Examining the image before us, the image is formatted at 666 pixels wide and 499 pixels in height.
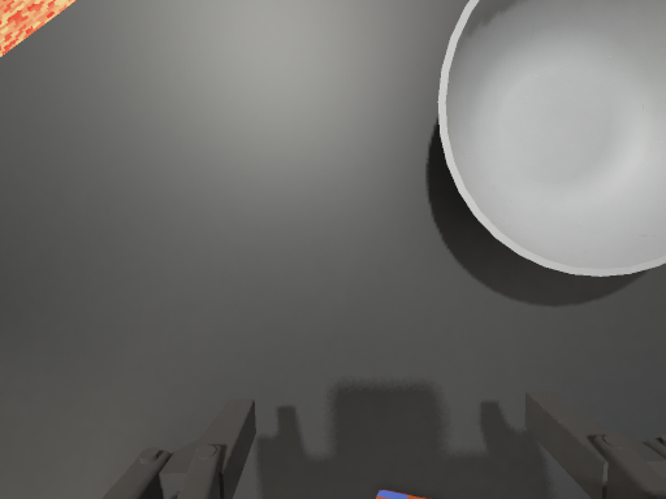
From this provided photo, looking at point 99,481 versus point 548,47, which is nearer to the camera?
point 548,47

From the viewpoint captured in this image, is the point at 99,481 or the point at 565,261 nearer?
the point at 565,261

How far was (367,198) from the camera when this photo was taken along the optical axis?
0.173 meters

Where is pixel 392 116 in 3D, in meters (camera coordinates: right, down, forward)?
(0.029, -0.066, 0.170)

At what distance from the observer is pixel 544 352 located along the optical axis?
0.183 m

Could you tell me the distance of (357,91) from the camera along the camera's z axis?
6.63 inches

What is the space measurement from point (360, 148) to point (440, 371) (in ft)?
0.407

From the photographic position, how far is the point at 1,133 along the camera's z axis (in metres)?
0.167

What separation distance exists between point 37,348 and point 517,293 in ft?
0.827

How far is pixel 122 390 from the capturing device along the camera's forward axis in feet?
0.592

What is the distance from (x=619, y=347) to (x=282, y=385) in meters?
0.182

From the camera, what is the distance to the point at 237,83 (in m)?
0.167

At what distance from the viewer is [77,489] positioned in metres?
0.185

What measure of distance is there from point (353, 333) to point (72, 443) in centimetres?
16.2

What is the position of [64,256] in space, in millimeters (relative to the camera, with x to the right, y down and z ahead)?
(-136, 4, 173)

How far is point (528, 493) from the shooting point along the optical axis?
0.625ft

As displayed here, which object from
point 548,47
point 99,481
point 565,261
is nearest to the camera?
point 565,261
